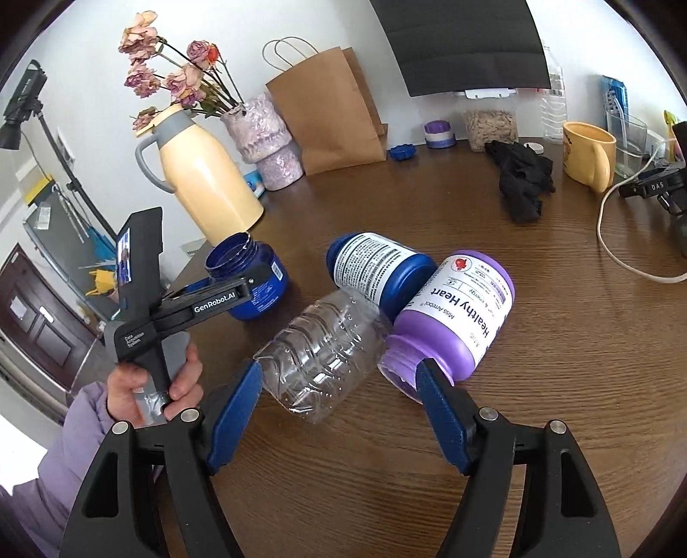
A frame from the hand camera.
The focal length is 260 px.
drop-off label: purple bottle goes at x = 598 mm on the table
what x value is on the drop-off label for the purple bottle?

598 mm

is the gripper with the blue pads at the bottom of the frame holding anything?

No, its jaws are open and it isn't holding anything.

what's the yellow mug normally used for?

drinking hot drinks

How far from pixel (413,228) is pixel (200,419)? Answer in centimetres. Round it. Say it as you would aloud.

Twenty-nine centimetres

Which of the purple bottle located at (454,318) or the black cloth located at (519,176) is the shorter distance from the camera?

The purple bottle

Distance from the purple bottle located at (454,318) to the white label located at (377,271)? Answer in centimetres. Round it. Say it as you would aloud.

Seven centimetres

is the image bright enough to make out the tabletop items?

yes, well lit

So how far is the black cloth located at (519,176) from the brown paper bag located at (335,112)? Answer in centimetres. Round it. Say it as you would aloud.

Thirty-seven centimetres

